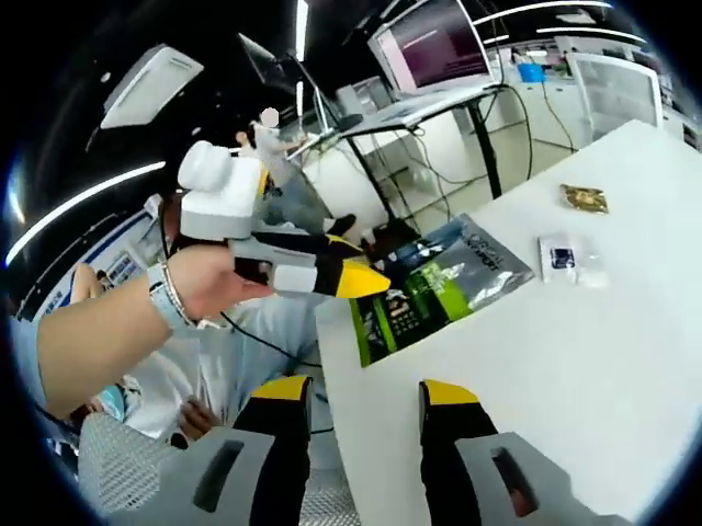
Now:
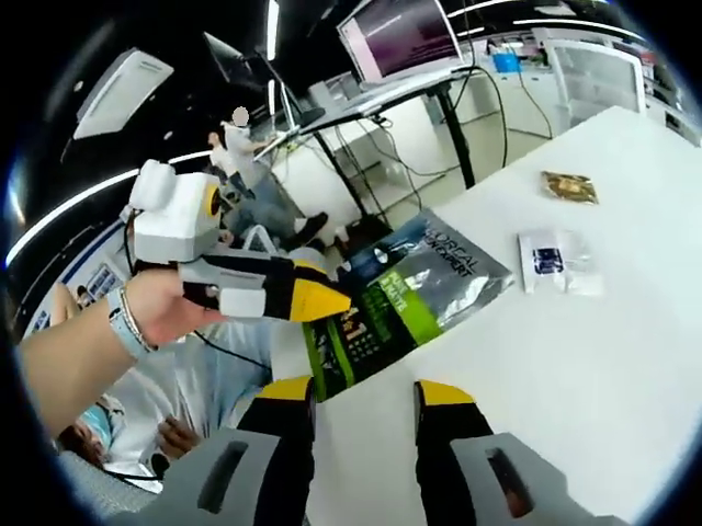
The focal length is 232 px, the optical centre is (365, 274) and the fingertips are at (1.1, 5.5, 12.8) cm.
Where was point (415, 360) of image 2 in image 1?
[449, 334]
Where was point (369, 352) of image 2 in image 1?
[410, 326]
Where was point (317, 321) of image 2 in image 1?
[362, 299]
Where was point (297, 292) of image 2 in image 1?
[345, 272]
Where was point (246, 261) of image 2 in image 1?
[300, 240]
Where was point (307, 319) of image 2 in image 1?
[353, 296]
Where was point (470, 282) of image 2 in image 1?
[497, 275]
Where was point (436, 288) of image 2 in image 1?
[469, 278]
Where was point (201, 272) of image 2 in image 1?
[253, 249]
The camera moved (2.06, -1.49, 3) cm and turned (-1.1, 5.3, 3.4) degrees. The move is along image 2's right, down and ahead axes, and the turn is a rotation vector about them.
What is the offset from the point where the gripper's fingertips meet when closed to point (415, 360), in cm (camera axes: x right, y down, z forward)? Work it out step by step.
In image 1: (449, 334)
Lens distortion: small
Corrected for the turn = (449, 334) rotated by (1.1, -5.3, -3.4) degrees = (428, 323)
Shift in y = 323 - 360 = -37 px
Pixels from centre = 323 - 274 = 49 px
Depth = (focal length · move down - pixels from centre · move ahead) / shift = (232 · (-1.49) - 49 · 3) / (-37) = (-345.68 - 147) / (-37) = -492.68 / (-37) = 13.3 cm
Right of the camera ≈ 3.0 cm
Down from the camera ≈ 5.3 cm
From the fingertips = (right, down, depth) - fingertips = (3.0, 5.3, 13.3) - (1.1, 5.5, 12.8) = (1.9, -0.2, 0.5) cm
Between the fingers? maybe
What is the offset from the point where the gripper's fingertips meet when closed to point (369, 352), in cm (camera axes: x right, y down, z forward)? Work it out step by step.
In image 1: (410, 326)
Lens distortion: small
Corrected for the turn = (410, 326) rotated by (1.1, -5.3, -3.4) degrees = (391, 319)
Shift in y = 319 - 352 = -33 px
Pixels from centre = 319 - 274 = 45 px
Depth = (focal length · move down - pixels from centre · move ahead) / shift = (232 · (-1.49) - 45 · 3) / (-33) = (-345.68 - 135) / (-33) = -480.68 / (-33) = 14.6 cm
Right of the camera ≈ 0.2 cm
Down from the camera ≈ 5.1 cm
From the fingertips = (right, down, depth) - fingertips = (0.2, 5.1, 14.6) - (1.1, 5.5, 12.8) = (-0.9, -0.4, 1.8) cm
Between the fingers? no
